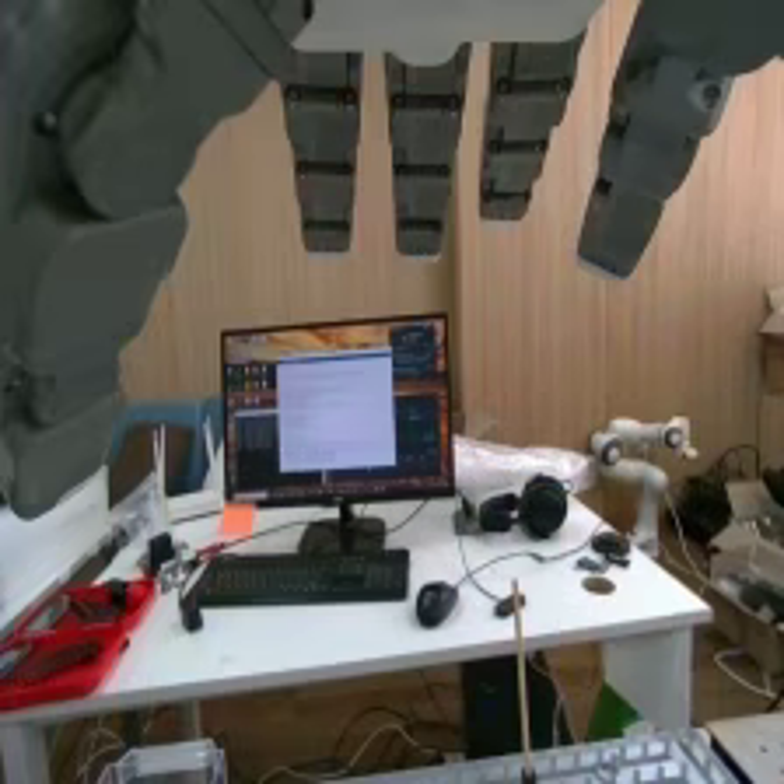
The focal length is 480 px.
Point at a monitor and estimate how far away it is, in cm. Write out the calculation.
Location: (344, 414)
Edge pixels: (226, 422), (450, 413)
Size in the image = √((450 − 226)² + (422 − 413)²) = 224 px
Real size ≈ 52.4 cm
Depth = focal length × real size / size in the image = 480 × 52.4 / 224 = 112.3 cm
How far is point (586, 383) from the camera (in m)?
2.757
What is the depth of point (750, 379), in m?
2.907
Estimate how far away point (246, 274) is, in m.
2.667
